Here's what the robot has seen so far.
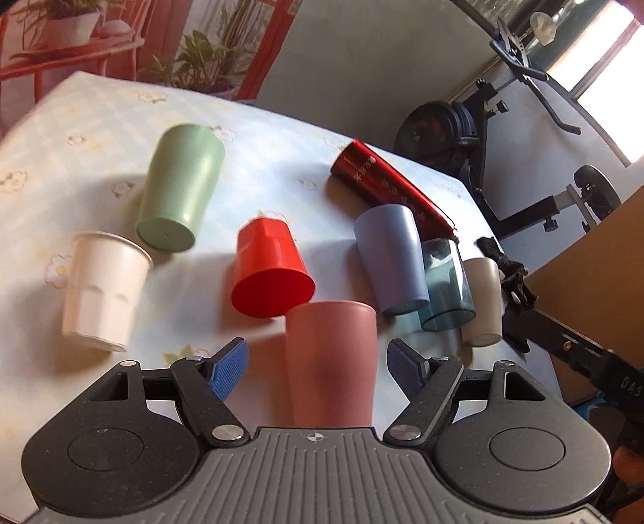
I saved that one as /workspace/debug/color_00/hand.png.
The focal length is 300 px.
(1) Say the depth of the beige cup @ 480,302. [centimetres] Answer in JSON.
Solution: {"result_cm": 32}
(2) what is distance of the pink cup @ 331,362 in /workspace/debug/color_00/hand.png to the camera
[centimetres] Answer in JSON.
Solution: {"result_cm": 17}
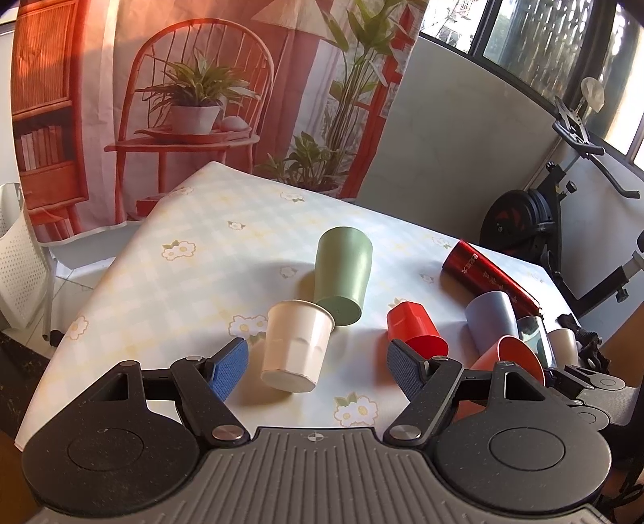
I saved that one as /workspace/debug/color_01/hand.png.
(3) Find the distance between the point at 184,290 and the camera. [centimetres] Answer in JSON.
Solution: {"result_cm": 30}
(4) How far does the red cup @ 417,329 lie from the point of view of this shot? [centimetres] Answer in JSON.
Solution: {"result_cm": 28}
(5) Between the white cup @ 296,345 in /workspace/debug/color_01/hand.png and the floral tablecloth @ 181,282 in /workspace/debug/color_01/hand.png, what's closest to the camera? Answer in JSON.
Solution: {"result": "white cup"}
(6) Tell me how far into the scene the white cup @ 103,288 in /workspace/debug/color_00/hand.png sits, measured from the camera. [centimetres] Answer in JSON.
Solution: {"result_cm": 14}
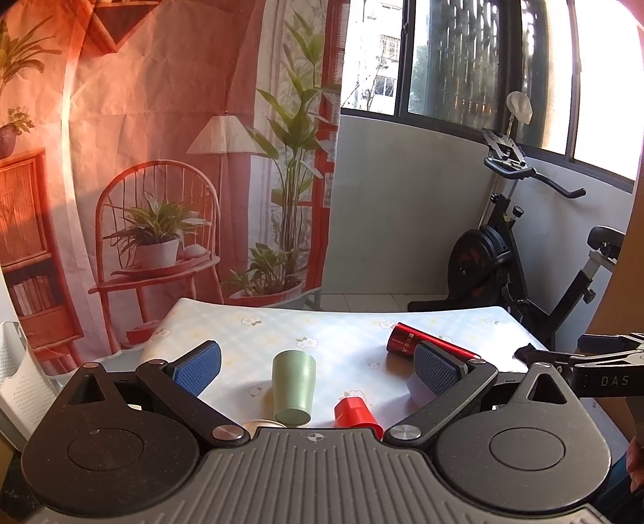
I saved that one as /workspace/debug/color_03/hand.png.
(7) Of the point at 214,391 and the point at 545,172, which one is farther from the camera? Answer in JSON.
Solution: {"result": "point at 545,172"}
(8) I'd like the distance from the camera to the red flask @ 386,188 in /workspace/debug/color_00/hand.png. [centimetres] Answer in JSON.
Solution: {"result_cm": 36}
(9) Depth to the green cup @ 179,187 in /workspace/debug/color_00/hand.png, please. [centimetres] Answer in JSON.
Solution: {"result_cm": 21}
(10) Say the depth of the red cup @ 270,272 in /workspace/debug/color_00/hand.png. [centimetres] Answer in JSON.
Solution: {"result_cm": 20}
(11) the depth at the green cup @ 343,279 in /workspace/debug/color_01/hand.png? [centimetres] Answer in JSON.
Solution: {"result_cm": 31}
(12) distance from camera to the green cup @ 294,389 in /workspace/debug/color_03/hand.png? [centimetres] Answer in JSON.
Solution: {"result_cm": 40}
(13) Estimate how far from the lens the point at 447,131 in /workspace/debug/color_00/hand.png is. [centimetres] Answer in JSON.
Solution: {"result_cm": 109}
